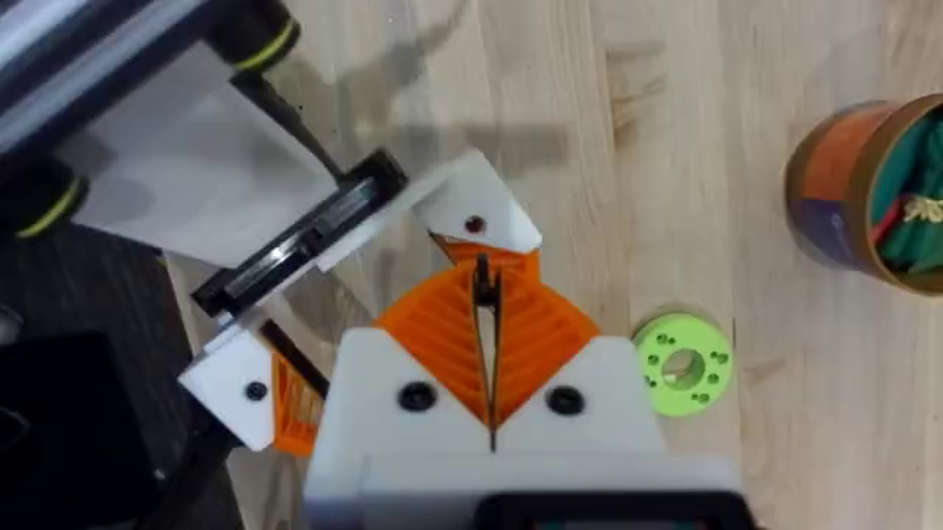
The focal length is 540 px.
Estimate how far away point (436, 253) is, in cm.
43.1
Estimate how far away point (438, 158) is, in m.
0.416
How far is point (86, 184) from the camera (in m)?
0.130
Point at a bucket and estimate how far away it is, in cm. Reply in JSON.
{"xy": [870, 183], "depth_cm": 35.0}
